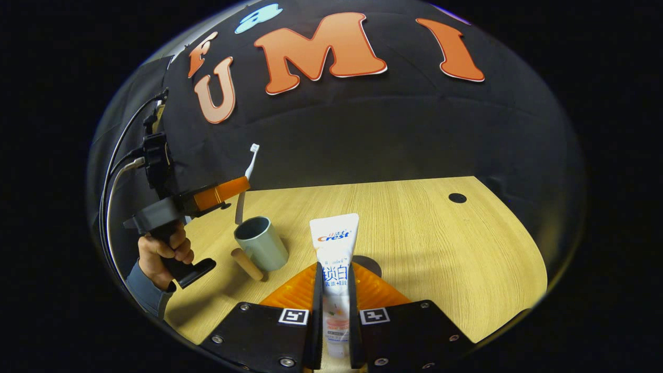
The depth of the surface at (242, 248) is 0.23 metres.
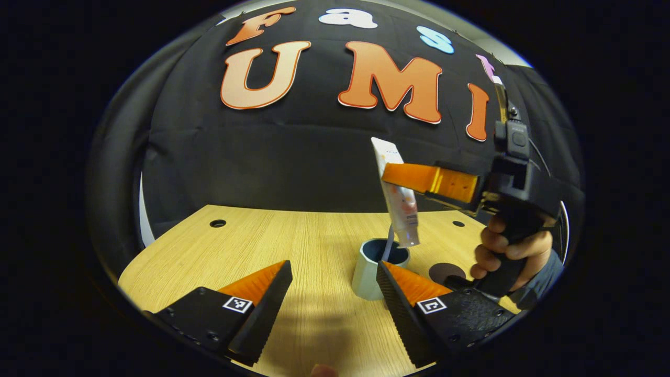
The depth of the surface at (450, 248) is 0.37 metres.
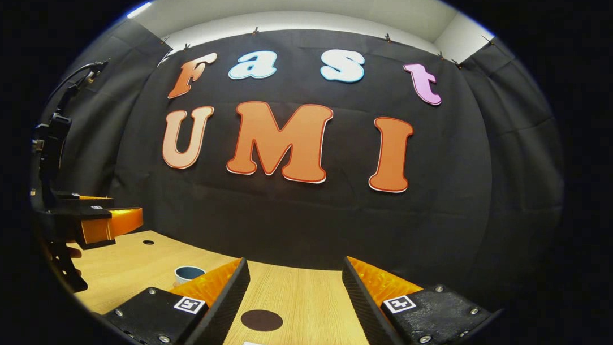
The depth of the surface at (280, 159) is 0.57 metres.
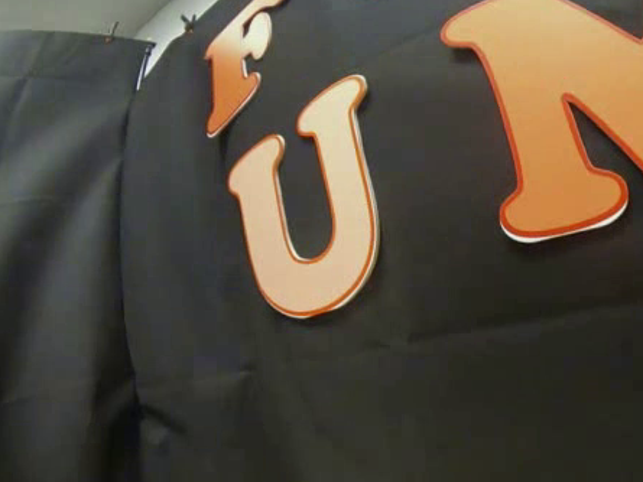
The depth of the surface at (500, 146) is 0.39 metres.
